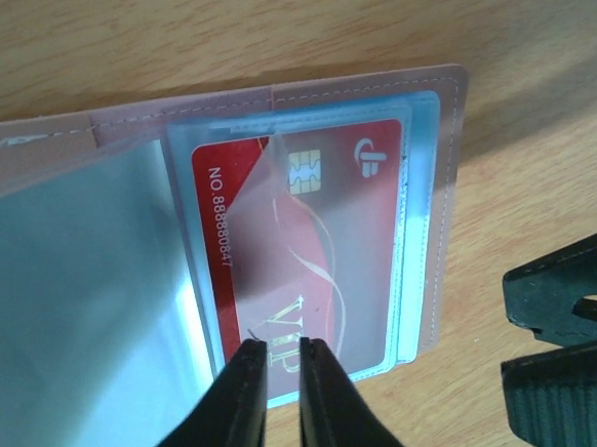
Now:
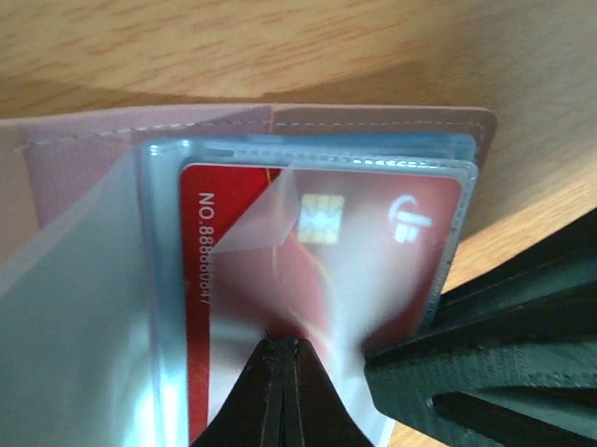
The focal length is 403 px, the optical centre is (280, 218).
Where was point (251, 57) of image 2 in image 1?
[288, 51]
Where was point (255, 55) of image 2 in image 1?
[291, 49]
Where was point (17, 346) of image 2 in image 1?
[123, 259]
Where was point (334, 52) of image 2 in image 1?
[352, 44]
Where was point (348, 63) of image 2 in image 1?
[364, 52]
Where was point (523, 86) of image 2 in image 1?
[526, 67]
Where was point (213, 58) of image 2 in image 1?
[261, 52]
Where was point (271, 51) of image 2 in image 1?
[303, 45]
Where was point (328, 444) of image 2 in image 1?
on the gripper
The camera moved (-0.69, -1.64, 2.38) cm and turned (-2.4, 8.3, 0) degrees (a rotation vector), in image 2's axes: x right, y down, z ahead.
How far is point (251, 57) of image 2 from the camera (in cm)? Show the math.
Same point in image 1: (288, 51)
Lens distortion: small
Without the rotation = (288, 51) rotated by (2.4, -8.3, 0) degrees = (229, 29)
Disparity in y = 29 - 57 = -28 px
Pixels from centre = 29 - 218 = -189 px
Depth = (focal length × move down - pixels from centre × move ahead) / disparity = (403 × (-1.64) - (-189) × 2.38) / (-28) = (-660.92 - (-449.82)) / (-28) = -211.1 / (-28) = 7.5 cm
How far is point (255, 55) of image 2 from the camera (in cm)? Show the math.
Same point in image 1: (291, 49)
Lens distortion: small
Without the rotation = (291, 49) rotated by (2.4, -8.3, 0) degrees = (232, 28)
Disparity in y = 28 - 55 = -27 px
Pixels from centre = 28 - 218 = -190 px
Depth = (focal length × move down - pixels from centre × move ahead) / disparity = (403 × (-1.64) - (-190) × 2.38) / (-27) = (-660.92 - (-452.2)) / (-27) = -208.72 / (-27) = 7.7 cm
